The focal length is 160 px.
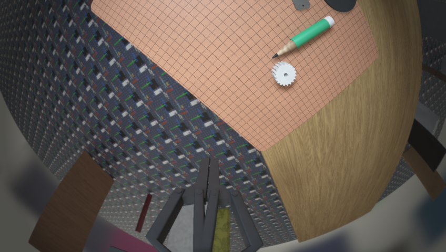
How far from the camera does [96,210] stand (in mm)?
1259

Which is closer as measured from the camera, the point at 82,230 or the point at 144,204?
the point at 82,230

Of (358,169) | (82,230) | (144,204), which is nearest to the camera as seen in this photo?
(358,169)

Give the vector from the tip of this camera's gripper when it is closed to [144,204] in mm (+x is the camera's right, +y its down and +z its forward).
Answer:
(-968, 953, 1511)

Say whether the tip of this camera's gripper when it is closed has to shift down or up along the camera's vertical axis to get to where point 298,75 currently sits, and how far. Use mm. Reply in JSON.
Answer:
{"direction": "up", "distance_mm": 118}

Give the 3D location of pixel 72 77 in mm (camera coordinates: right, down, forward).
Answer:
(-1370, -449, 949)

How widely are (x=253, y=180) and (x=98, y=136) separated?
170.0 centimetres

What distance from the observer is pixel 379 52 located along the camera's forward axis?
0.19 metres

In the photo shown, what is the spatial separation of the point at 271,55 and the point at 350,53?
6.19 inches

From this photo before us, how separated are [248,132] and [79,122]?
1835mm

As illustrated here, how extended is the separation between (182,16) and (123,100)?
1167mm

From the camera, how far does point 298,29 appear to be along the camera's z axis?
0.634 ft

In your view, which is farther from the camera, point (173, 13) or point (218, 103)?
point (218, 103)

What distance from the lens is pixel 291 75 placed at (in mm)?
217

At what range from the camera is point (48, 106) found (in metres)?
1.10

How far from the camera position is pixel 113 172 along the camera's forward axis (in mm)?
1619

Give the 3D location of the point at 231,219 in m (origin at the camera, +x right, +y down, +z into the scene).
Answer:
(0.130, 1.396, 2.109)

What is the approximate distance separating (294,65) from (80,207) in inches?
83.83

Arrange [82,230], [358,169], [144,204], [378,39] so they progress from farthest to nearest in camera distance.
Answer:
[144,204] > [82,230] > [358,169] > [378,39]

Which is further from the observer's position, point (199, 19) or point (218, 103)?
point (218, 103)

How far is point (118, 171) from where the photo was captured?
1.59 meters

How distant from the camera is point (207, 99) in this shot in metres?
0.26

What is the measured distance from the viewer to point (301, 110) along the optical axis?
270 millimetres

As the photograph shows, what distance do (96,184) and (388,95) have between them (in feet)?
7.90

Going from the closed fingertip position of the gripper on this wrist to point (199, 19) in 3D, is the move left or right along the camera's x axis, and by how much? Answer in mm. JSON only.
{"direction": "left", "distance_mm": 22}

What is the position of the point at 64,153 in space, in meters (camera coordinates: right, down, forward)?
(-2.371, 0.414, 1.531)

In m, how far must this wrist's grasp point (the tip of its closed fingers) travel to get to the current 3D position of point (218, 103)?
0.14
